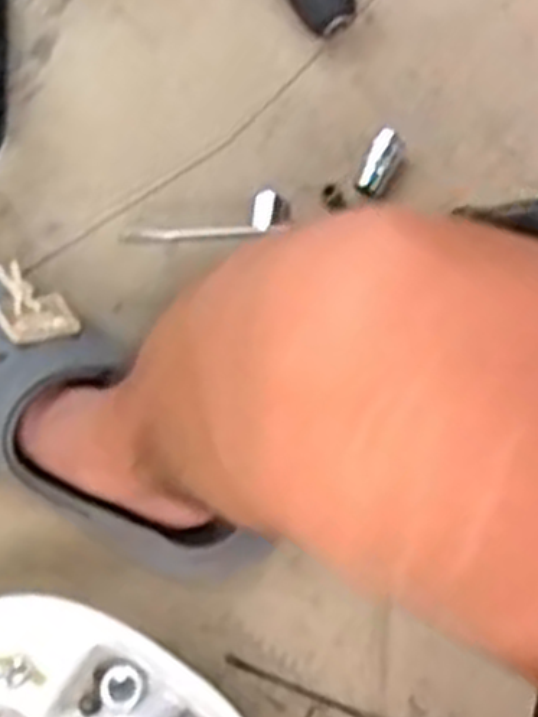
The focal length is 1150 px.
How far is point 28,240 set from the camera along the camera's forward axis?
2.385 ft

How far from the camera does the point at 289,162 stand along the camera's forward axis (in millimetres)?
729

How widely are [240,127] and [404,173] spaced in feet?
0.357

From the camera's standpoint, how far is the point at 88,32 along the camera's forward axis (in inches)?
29.97

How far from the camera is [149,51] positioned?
75.5 centimetres

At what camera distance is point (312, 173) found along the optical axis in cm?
72.3

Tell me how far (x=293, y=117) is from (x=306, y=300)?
0.502 m

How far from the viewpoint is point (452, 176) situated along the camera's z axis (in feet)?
2.363

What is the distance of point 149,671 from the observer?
2.104 feet

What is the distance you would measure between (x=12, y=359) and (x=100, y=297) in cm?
9.1

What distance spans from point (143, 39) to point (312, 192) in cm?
15.3

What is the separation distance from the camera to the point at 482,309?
0.245 metres

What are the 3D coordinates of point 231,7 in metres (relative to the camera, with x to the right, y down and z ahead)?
(-0.023, -0.226, 0.757)

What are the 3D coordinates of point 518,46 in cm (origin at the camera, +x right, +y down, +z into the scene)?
(16.0, -19.9, 73.3)

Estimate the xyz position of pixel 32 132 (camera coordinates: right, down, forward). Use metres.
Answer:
(-0.149, -0.143, 0.748)

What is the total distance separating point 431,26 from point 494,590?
1.866 feet

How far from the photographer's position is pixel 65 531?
2.223 feet
